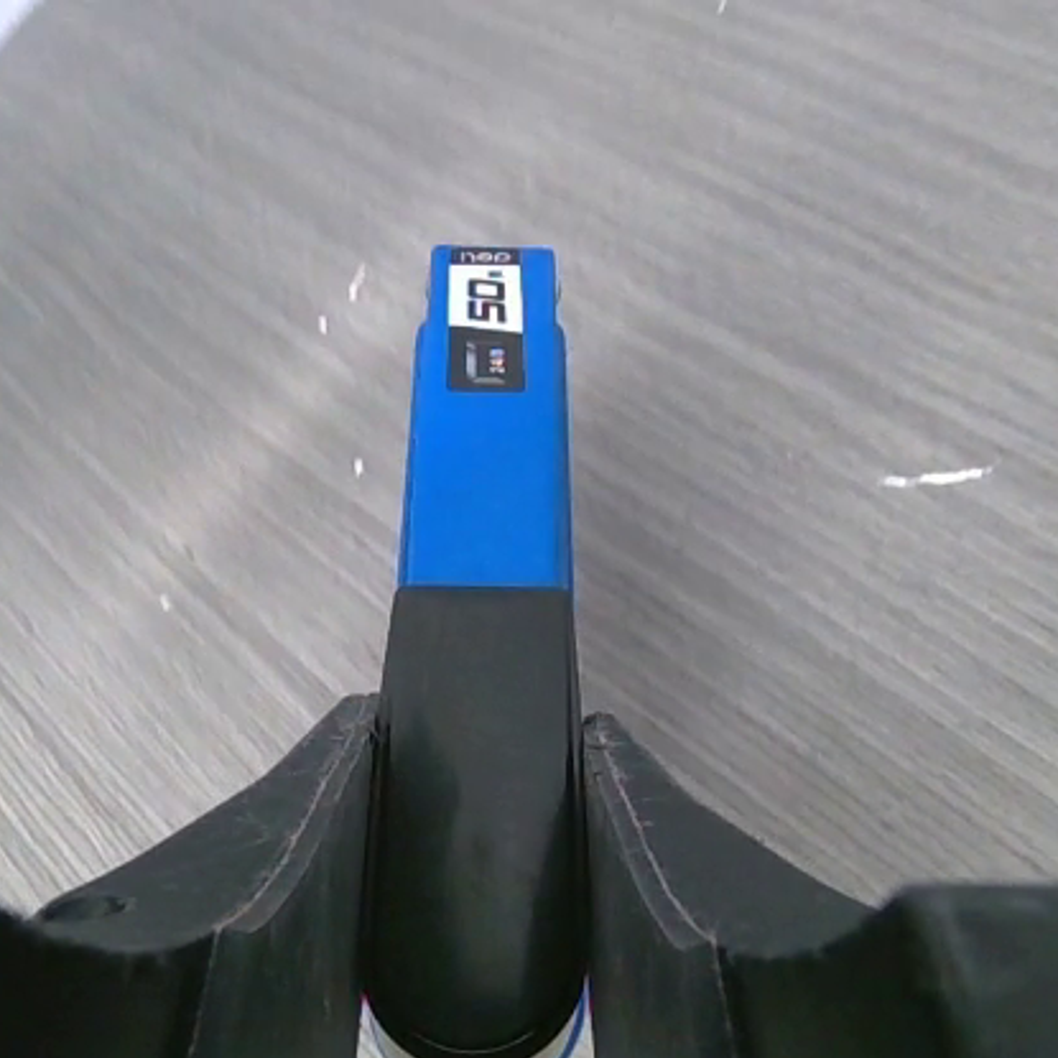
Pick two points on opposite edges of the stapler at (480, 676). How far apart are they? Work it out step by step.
Real size ≈ 2.6 cm
Opposite edges: (384, 673), (577, 680)
Size in pixels = √((577 - 384)² + (680 - 673)²) = 193 px
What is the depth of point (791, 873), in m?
0.086
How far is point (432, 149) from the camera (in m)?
0.330
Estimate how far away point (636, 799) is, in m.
0.106
